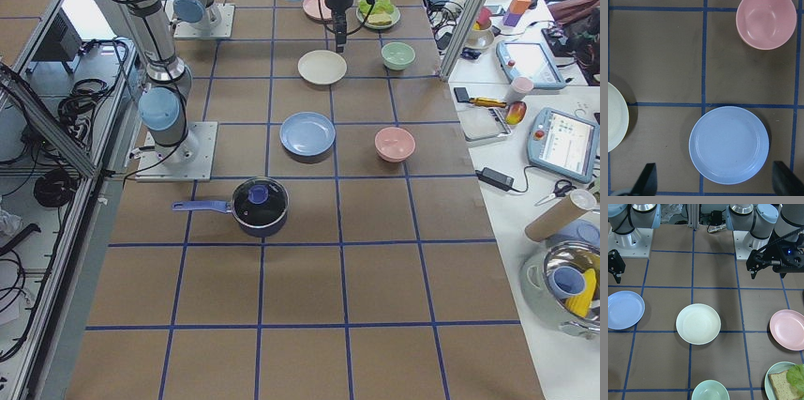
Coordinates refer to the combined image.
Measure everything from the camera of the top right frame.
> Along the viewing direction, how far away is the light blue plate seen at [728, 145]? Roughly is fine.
Looks like 500 mm.
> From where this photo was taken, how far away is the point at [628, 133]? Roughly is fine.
491 mm or so.
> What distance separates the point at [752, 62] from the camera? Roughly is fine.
That's 490 mm.
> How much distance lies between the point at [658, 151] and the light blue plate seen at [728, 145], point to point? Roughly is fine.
About 186 mm, straight-line.
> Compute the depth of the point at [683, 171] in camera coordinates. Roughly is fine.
Maybe 507 mm.
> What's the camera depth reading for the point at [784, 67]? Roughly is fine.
It's about 495 mm away.
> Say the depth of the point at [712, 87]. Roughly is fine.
492 mm or so.
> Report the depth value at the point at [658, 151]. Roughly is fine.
Its depth is about 499 mm.
